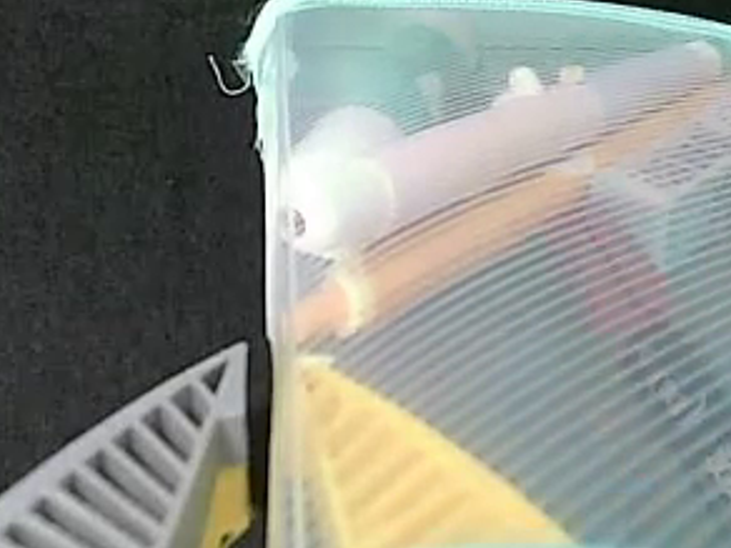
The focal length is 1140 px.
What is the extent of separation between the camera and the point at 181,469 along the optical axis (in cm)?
10.6

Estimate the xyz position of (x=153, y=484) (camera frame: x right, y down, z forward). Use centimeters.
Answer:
(-1.9, 1.9, 10.4)

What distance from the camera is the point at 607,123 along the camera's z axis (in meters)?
0.194

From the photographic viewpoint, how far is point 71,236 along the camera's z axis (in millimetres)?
223

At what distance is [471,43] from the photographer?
0.638 ft

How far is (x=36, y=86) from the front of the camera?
213 mm

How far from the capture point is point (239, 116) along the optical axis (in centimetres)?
21.8

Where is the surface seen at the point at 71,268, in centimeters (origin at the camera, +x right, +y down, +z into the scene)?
(-5.9, -0.1, 22.5)

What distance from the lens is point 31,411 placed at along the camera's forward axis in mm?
232

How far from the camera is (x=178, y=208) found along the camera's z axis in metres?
0.222

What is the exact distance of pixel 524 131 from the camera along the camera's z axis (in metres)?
0.191

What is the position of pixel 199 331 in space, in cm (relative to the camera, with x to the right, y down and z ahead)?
(-3.3, 1.2, 22.8)
